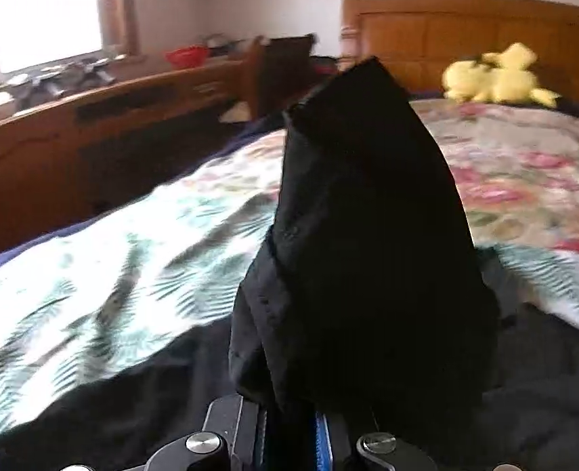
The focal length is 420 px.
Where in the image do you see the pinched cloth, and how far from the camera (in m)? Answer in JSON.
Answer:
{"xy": [367, 244], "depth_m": 0.109}

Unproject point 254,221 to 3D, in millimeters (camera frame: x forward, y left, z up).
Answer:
(746, 62, 24)

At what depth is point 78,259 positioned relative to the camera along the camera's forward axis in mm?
654

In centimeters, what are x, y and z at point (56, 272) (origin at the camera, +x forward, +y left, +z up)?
(61.2, 38.7, -5.7)

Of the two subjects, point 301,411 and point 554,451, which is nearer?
point 301,411

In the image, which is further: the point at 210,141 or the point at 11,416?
the point at 210,141

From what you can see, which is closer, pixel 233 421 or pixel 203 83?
pixel 233 421

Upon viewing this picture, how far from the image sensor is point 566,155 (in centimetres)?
104.0

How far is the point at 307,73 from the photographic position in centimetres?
166.9

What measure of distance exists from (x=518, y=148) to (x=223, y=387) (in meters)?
1.182

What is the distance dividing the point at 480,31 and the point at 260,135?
110.0 centimetres

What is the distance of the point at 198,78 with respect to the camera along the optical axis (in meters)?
1.753

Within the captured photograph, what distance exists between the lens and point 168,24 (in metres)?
1.990

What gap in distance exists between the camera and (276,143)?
127.1 centimetres

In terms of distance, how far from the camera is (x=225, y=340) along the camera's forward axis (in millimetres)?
429

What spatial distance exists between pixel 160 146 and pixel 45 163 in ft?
1.713

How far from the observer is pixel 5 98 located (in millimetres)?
1094

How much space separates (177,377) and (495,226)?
1.935 feet
